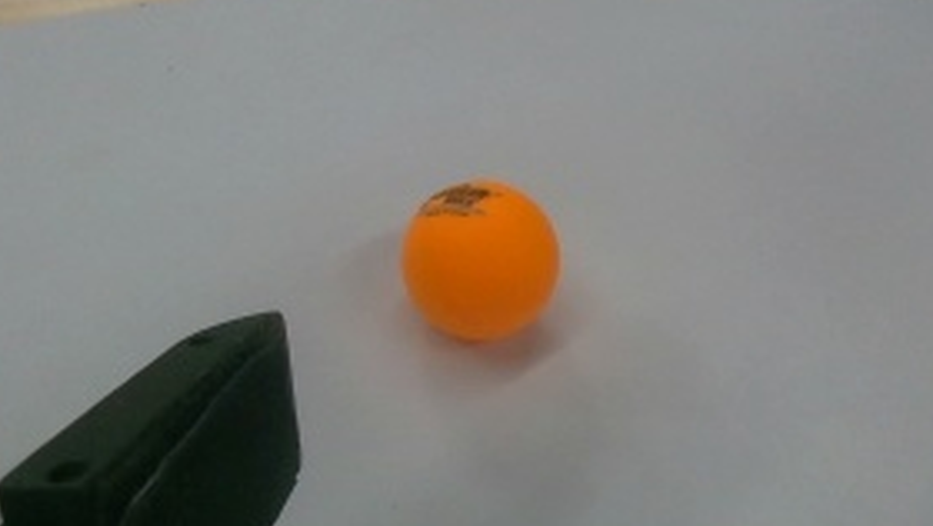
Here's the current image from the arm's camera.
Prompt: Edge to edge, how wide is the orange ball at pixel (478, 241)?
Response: ~3.7cm.

